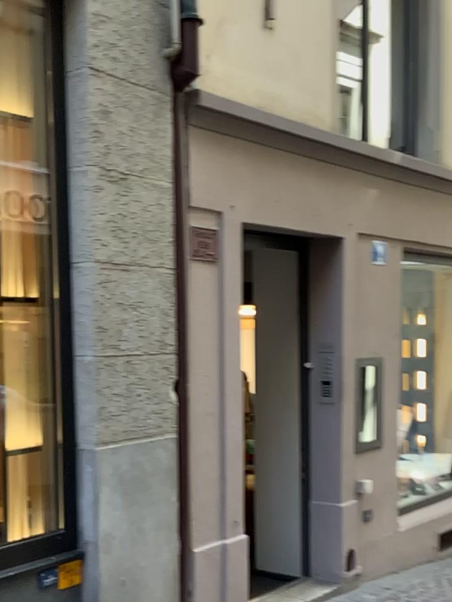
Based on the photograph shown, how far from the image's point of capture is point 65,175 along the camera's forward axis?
4191 mm

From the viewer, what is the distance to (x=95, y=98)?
13.9 feet

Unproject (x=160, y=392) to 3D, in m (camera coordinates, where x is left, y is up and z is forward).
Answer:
(0.32, -0.44, 4.51)

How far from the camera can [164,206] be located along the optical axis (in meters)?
4.60

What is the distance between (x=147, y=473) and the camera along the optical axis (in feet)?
14.5

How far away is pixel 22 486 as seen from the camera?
4248 mm

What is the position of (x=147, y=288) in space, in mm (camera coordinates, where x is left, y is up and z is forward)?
(374, 58, 4464)

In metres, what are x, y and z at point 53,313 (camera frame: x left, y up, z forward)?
(0.78, -0.06, 4.21)

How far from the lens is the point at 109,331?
4247 mm

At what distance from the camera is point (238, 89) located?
5018 mm

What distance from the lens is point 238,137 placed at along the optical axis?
5.06m

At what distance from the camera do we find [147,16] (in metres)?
4.56
